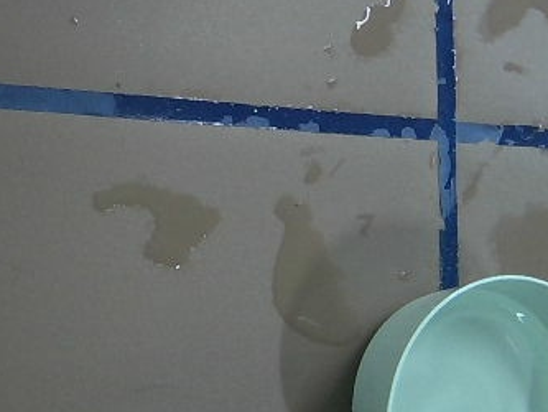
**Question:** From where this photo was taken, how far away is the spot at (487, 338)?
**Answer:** The z-distance from the camera to the spot at (487, 338) is 365 mm.

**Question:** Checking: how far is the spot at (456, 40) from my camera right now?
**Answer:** The camera sees the spot at (456, 40) at a depth of 376 mm.

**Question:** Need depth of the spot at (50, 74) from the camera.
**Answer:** The z-distance from the camera to the spot at (50, 74) is 293 mm.

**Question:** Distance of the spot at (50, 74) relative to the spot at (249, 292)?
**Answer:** Going straight from the spot at (249, 292) to the spot at (50, 74) covers 122 mm.

